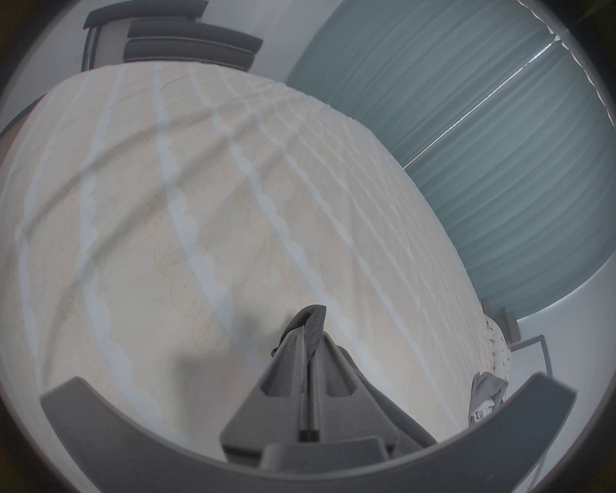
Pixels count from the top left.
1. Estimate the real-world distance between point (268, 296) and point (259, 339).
3.1 centimetres
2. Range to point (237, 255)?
11.8 centimetres
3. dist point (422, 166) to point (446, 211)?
39.2 centimetres
